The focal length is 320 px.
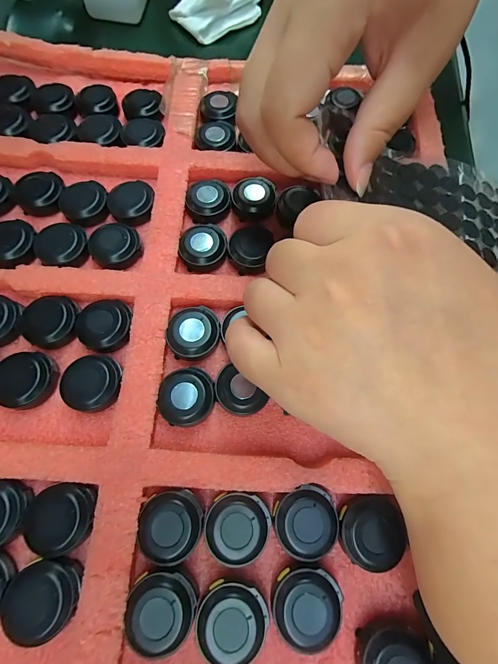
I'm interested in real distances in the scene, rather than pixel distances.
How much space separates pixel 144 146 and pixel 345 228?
0.181 meters

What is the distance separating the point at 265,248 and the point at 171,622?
0.618 ft

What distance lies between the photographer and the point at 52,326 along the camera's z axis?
0.173m

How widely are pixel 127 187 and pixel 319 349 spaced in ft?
0.588

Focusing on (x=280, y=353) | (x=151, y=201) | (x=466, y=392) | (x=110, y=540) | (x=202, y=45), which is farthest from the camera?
(x=202, y=45)

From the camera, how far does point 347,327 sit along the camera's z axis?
3.99 inches

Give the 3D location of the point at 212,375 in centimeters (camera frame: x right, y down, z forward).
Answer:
(-2.1, 2.4, 17.8)

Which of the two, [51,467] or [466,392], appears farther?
[51,467]

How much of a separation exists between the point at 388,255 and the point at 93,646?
186 millimetres

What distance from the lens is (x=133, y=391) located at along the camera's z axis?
0.536 feet

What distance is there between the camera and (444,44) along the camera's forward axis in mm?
123

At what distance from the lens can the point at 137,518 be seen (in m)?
0.144

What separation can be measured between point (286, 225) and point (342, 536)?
18.1 cm

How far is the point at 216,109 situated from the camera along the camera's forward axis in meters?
0.232

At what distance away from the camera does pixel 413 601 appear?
0.474 ft

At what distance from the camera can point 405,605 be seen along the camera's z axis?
14.4 centimetres

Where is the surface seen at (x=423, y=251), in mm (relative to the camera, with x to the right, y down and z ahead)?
(52, -24, 94)

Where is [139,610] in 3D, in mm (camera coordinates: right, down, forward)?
(-45, 115, 131)

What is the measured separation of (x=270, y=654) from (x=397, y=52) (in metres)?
0.257

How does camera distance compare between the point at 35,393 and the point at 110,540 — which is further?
the point at 35,393

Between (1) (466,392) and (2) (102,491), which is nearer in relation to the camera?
(1) (466,392)

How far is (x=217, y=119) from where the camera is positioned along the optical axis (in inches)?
9.12

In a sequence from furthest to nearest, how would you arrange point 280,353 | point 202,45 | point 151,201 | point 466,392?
point 202,45 → point 151,201 → point 280,353 → point 466,392
